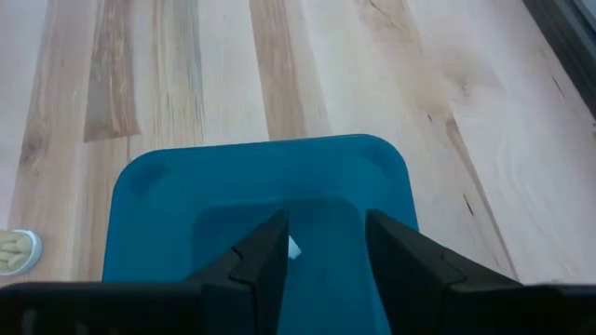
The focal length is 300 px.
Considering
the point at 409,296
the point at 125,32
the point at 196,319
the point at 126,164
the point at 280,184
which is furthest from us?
the point at 125,32

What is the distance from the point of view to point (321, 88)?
0.738 ft

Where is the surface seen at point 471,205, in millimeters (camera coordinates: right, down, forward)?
(109, 23, 190)

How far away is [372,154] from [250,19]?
0.591 feet

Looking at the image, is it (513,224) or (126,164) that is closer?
(513,224)

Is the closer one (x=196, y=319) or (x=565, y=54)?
(x=196, y=319)

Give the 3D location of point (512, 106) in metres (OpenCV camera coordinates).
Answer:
(0.152, -0.045, 0.214)

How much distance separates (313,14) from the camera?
252mm

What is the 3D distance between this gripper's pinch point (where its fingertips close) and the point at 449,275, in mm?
52

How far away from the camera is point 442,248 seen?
74 mm

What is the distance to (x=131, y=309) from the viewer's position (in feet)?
0.118

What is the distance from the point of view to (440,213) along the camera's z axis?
0.620 ft

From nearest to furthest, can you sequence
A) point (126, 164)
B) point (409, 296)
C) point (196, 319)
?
point (196, 319) → point (409, 296) → point (126, 164)

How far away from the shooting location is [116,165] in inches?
8.15

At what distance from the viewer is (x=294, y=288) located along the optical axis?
0.574 ft

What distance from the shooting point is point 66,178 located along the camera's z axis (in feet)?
0.672

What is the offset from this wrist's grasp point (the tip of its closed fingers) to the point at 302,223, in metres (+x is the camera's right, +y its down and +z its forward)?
(-0.009, 0.015, 0.079)

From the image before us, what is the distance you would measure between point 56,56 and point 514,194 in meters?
0.356

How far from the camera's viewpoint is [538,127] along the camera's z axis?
20.8 cm

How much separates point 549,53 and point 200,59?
270mm

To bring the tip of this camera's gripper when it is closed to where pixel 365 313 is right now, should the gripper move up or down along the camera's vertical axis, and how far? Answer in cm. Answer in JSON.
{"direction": "down", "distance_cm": 6.2}

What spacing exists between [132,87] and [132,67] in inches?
0.78

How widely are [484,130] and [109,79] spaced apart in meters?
0.281

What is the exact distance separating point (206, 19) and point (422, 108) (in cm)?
19.0

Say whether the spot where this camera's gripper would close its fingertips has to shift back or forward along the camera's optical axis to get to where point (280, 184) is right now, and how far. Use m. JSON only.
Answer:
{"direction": "forward", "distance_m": 0.065}

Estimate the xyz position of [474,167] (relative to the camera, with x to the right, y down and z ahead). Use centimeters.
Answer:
(11.6, -0.2, 19.9)

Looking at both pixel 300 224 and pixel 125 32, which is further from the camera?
pixel 125 32
